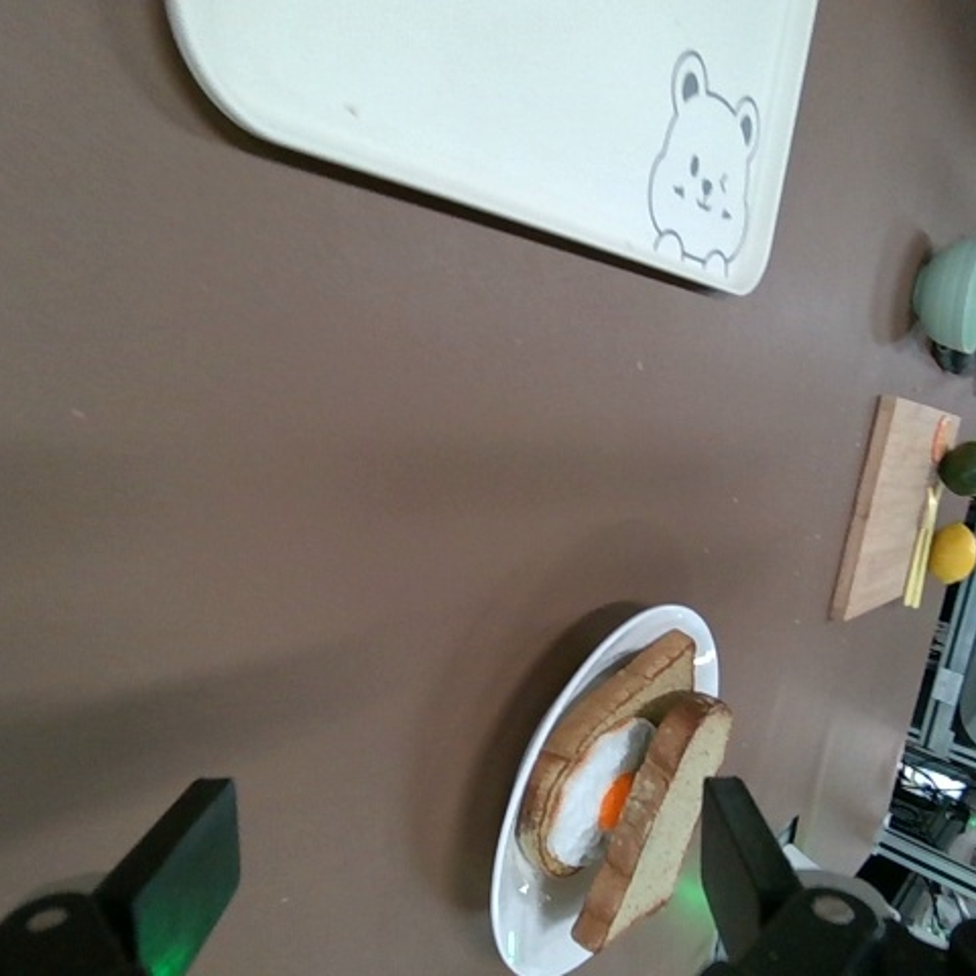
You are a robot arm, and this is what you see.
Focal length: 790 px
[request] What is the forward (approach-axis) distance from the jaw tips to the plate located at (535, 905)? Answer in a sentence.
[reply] It's 26.7 centimeters.
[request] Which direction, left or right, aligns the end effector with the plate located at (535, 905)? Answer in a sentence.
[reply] It's right for the plate located at (535, 905).
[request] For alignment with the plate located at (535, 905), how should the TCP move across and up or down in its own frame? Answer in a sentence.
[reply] Move 1.8 centimeters right and 19.6 centimeters down.
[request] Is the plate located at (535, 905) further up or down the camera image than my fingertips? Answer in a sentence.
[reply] In the camera image, the plate located at (535, 905) appears further down.
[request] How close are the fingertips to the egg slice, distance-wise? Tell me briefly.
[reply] roughly 28.7 centimeters
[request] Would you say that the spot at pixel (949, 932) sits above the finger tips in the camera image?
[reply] No.
